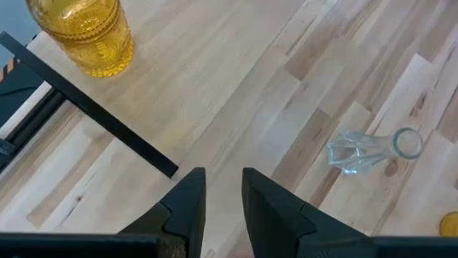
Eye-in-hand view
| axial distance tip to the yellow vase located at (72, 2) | 0.11 meters. |
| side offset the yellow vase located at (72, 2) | 0.10 meters to the left. |
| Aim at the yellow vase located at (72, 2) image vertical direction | Up. |
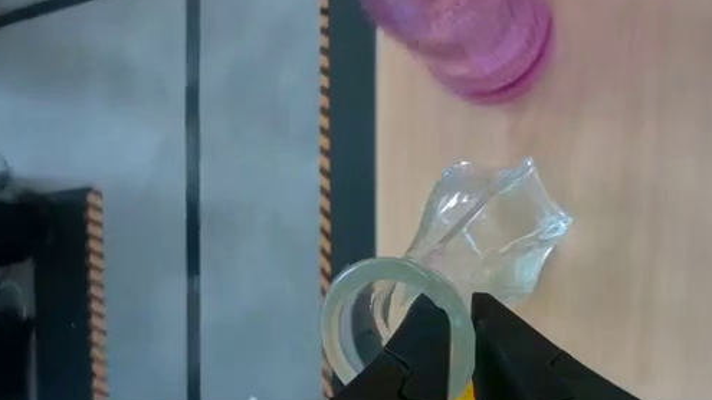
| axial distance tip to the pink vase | 0.08 meters. |
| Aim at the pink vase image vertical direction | Up. |
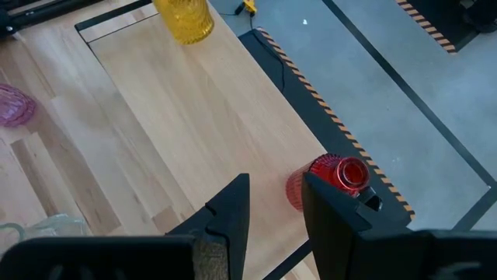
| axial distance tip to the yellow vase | 0.26 meters. |
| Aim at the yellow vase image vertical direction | Up. |
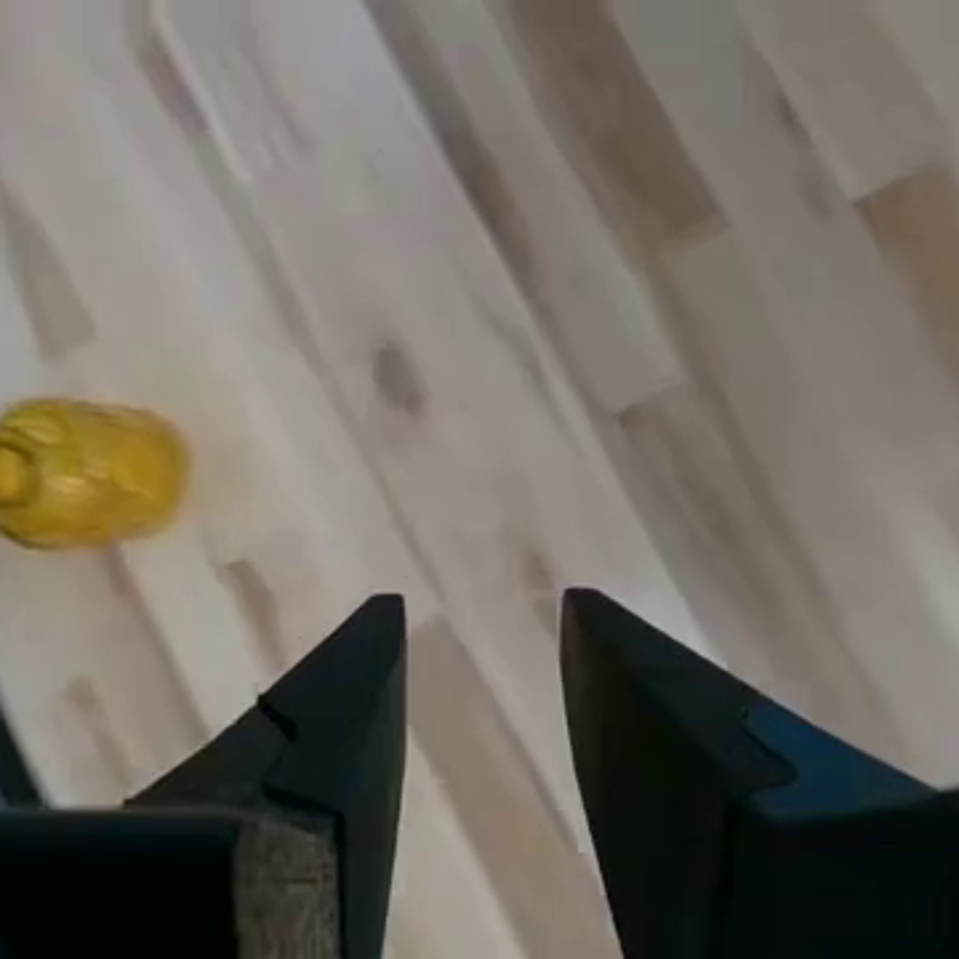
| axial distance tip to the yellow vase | 0.21 meters. |
